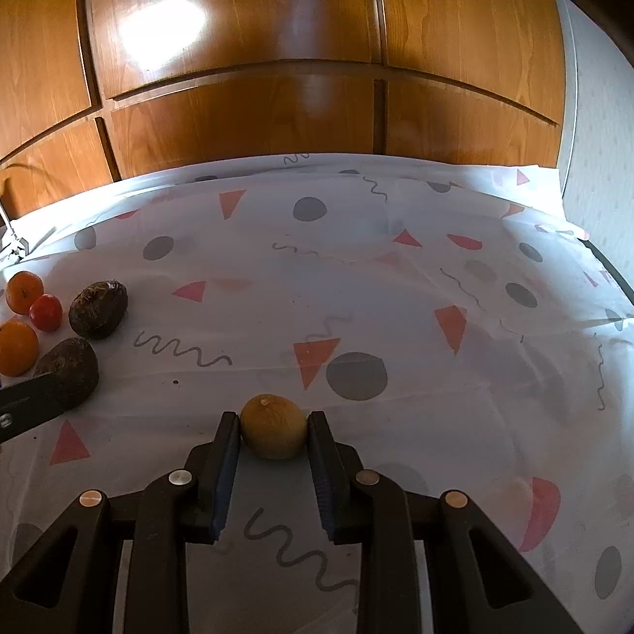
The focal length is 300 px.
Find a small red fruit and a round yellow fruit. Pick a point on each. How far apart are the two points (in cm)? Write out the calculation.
Small red fruit: at (47, 309), depth ≈ 17.8 cm
Round yellow fruit: at (274, 427), depth ≈ 10.9 cm
Difference across the image ≈ 17.9 cm
Depth difference = 17.8 - 10.9 = 6.9 cm
Total distance = sqrt(difference across the image^2 + depth difference^2) = sqrt(17.9^2 + 6.9^2) = 19.2 cm
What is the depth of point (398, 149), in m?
0.340
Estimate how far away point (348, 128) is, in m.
0.324
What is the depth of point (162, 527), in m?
0.056
